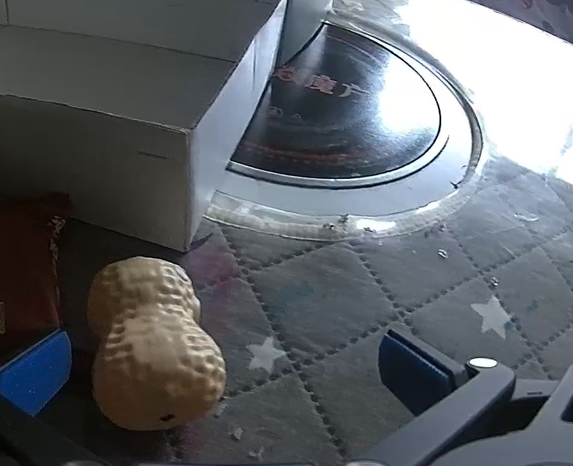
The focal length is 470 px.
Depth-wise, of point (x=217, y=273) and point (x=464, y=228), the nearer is point (x=217, y=273).
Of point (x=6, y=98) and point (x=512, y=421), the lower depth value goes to point (x=512, y=421).
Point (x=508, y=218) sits 27.3 cm from the camera.
